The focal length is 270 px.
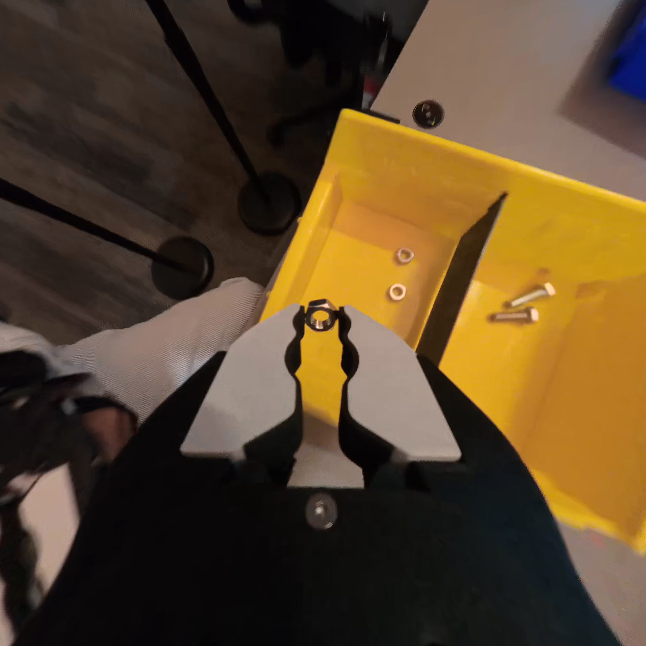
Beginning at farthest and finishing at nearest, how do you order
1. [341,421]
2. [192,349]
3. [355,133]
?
[192,349] > [355,133] > [341,421]

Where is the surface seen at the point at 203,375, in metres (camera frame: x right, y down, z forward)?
(-0.038, 0.016, 0.085)

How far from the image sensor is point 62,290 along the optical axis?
1.11 metres

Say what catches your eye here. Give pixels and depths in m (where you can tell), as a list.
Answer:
- silver hex nut (319, 317)
- black divider (458, 269)
- yellow bin (402, 153): 0.209 m
- trouser leg (157, 335): 0.426 m

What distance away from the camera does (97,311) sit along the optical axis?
1.10 m

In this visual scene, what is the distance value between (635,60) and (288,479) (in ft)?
1.78

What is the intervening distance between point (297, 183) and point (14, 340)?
992 millimetres

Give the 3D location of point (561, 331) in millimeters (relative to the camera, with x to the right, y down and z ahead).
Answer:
(237, 9, 269)

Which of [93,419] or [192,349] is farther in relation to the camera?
[192,349]

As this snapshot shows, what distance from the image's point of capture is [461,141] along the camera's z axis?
1.001 feet

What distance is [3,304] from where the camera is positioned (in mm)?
1132

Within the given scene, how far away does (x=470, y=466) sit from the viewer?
62 millimetres

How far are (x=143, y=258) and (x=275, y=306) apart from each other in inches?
44.07

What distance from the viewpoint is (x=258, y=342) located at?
10.0 centimetres

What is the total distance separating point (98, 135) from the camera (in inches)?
44.85

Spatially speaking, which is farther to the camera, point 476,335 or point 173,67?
point 173,67

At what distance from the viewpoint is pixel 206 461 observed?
6.2cm

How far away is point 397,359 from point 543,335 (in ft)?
0.86
